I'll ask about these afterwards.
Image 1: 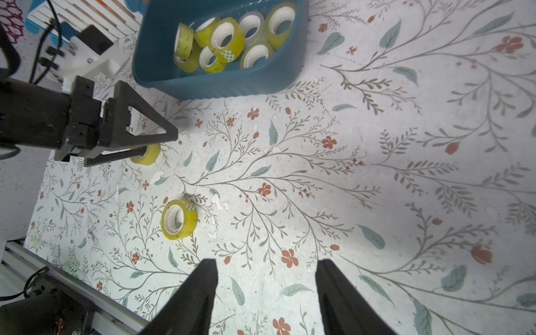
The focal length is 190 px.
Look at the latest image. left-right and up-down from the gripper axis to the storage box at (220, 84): left: 2 in, then up: 3 in
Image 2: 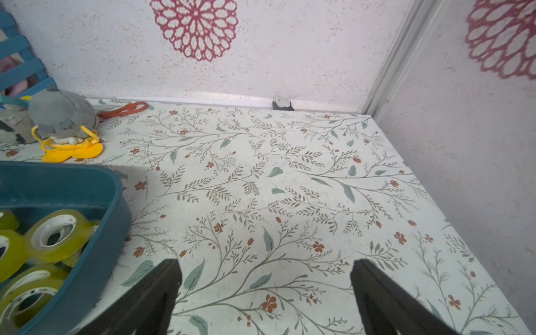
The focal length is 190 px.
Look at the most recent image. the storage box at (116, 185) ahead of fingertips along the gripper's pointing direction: 5 in
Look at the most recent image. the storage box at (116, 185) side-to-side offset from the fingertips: left: 7 in
